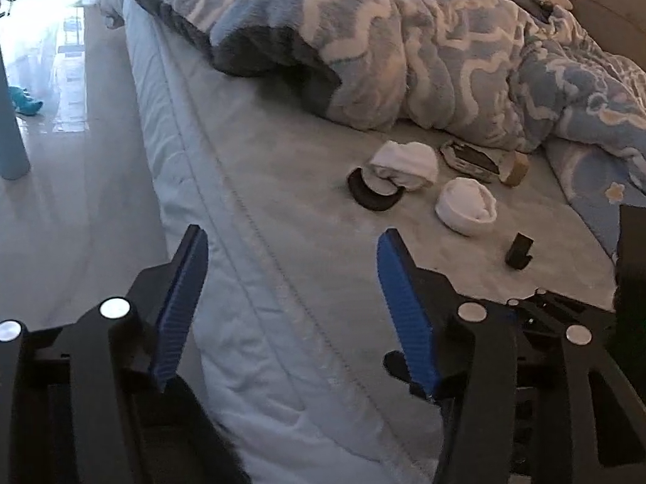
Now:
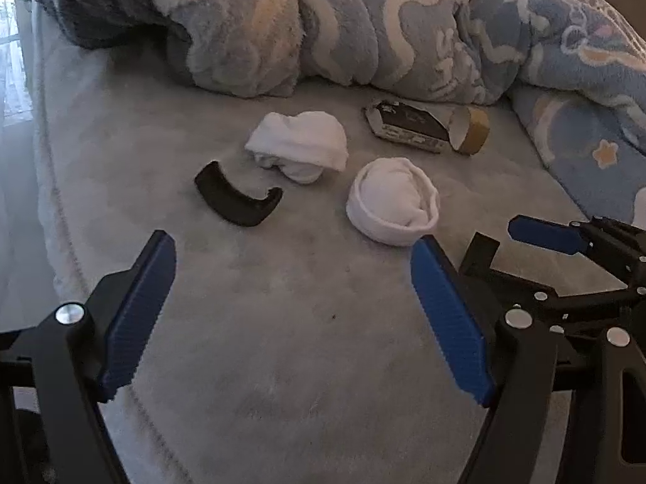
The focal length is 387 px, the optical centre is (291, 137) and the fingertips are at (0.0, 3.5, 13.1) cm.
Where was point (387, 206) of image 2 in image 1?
[465, 206]
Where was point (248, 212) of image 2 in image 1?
[379, 203]
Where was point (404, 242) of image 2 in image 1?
[473, 230]
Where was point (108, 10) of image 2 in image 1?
[277, 52]
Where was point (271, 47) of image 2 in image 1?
[389, 95]
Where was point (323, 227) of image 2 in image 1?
[422, 218]
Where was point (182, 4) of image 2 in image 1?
[341, 59]
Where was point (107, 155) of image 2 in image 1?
[271, 157]
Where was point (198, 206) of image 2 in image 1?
[346, 196]
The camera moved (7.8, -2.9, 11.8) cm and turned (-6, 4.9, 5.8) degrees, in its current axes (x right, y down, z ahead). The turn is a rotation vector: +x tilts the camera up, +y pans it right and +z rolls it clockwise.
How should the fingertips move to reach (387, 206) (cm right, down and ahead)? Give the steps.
Match in image 1: (465, 206)
Lens distortion: large, but it mostly cancels out here
Corrected for the turn = (465, 206) rotated by (6, -4.9, -5.8) degrees = (429, 148)
Shift in y = 148 - 206 = -58 px
Pixels from centre = 148 - 137 = 11 px
Depth = (focal length · move down - pixels from centre · move ahead) / shift = (387 · (-2.9) - 11 · 11.8) / (-58) = (-1122.3 - 129.8) / (-58) = -1252.1 / (-58) = 21.6 cm
Right of the camera ≈ 5.5 cm
Down from the camera ≈ 4.0 cm
Offset = (right, down, depth) - fingertips = (5.5, 4.0, 21.6) - (0.0, 3.5, 13.1) = (5.5, 0.5, 8.5) cm
Would the fingertips close on that exact spot? no
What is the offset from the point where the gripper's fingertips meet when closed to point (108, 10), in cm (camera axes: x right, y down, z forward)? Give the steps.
Match in image 1: (277, 52)
Lens distortion: too large to triangulate
Estimated depth ≈ 25.0 cm
Right of the camera ≈ -13.4 cm
Down from the camera ≈ -9.3 cm
Offset = (right, down, depth) - fingertips = (-13.4, -9.3, 25.0) - (0.0, 3.5, 13.1) = (-13.4, -12.8, 11.9) cm
Would the fingertips close on that exact spot? no
